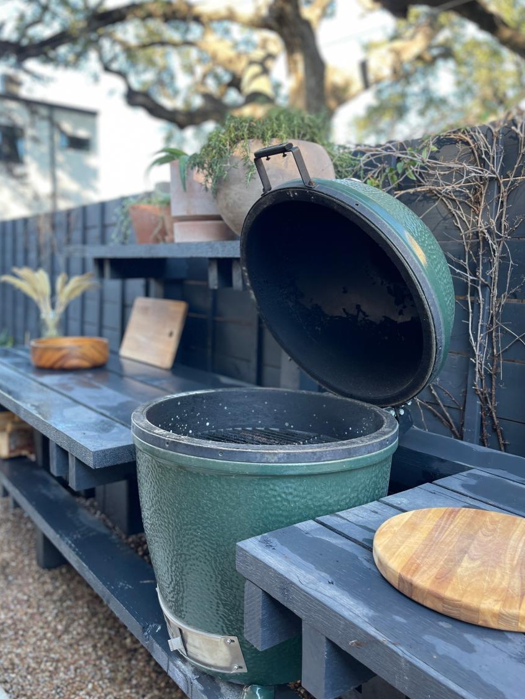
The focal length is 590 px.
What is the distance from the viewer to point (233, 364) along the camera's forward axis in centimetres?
274

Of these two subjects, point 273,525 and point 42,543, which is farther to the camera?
point 42,543

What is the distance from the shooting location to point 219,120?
847cm

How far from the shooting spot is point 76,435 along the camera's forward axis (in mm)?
1688

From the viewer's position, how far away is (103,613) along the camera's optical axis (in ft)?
7.39

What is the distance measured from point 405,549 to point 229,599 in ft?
1.51

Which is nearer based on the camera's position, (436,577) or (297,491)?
(436,577)

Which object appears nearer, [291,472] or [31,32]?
[291,472]

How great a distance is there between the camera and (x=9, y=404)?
7.09 ft

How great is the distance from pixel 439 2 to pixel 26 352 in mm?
6147

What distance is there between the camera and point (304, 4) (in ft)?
25.5

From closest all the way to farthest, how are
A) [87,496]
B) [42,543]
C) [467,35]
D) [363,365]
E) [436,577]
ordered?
[436,577]
[363,365]
[42,543]
[87,496]
[467,35]

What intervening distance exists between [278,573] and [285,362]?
1247mm

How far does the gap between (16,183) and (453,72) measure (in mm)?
9446

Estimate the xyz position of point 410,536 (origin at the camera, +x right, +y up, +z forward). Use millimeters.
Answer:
(247, -312, 986)

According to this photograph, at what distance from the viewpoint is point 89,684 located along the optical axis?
1840mm

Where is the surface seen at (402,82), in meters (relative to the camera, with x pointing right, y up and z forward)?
(2.49, 4.79, 10.51)

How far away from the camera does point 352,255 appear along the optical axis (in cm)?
161

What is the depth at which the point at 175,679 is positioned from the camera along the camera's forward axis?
138cm

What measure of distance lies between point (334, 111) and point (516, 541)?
720cm

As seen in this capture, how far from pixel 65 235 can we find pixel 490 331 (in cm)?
377

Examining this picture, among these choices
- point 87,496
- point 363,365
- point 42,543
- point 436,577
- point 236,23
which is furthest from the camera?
point 236,23

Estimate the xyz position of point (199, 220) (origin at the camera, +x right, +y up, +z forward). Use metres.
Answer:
(-0.22, 0.45, 2.06)
